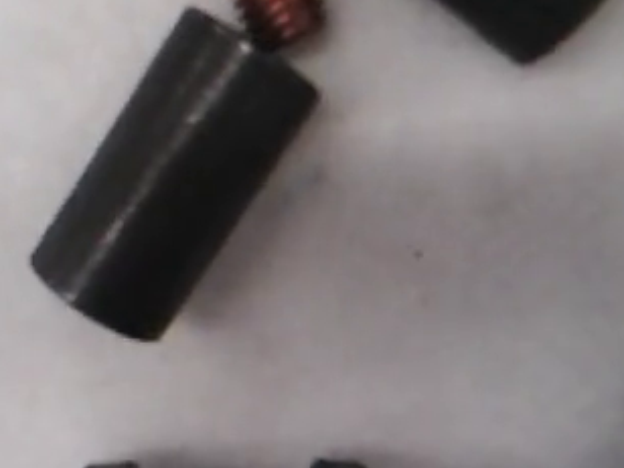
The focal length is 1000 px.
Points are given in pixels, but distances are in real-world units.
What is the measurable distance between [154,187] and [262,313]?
2.2cm

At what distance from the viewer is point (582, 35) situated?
115 mm

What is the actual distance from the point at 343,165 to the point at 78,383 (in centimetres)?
4.1

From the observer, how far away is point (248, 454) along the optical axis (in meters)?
0.119

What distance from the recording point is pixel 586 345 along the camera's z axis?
0.393 ft

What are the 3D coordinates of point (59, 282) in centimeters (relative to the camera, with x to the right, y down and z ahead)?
(-2.7, 0.5, 10.4)

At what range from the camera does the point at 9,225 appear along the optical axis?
113mm

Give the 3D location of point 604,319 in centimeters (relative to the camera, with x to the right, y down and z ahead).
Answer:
(3.3, 1.0, 11.9)

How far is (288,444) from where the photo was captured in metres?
0.119

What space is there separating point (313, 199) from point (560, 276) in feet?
0.097

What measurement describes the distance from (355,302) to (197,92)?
0.032 meters

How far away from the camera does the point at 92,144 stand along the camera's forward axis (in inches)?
4.43

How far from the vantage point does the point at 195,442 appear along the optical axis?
0.389 ft

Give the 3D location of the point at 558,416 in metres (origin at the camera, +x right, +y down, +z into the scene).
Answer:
(0.029, 0.022, 0.121)

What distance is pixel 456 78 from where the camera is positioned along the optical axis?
4.50 inches

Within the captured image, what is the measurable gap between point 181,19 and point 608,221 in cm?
5.3

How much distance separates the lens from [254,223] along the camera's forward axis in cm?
11.5
